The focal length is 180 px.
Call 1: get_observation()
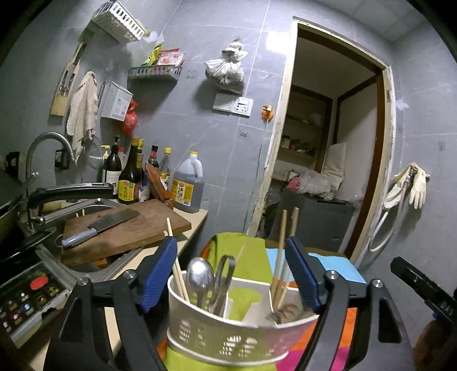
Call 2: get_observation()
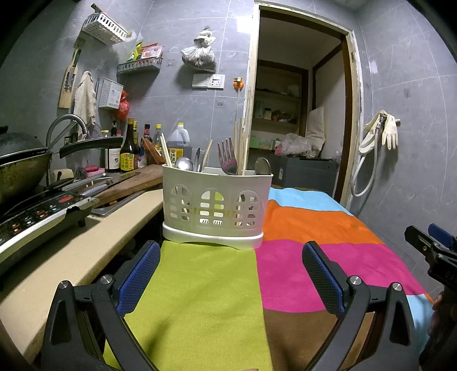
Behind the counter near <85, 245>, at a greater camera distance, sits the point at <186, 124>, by 0.661m.
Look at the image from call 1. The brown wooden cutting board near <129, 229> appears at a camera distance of 0.413m.
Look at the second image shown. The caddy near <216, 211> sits 0.273m from the camera.
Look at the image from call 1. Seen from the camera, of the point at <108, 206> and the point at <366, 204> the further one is the point at <366, 204>.
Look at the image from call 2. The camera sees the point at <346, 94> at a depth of 0.881m.
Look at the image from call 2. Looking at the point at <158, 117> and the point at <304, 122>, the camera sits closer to the point at <158, 117>.
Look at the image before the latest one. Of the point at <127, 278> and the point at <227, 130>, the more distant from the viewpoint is the point at <227, 130>.
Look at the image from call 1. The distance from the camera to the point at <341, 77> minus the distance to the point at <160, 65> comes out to 0.786m.
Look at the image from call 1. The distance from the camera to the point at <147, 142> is 0.781m.
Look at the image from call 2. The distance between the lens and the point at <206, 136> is 0.885m.
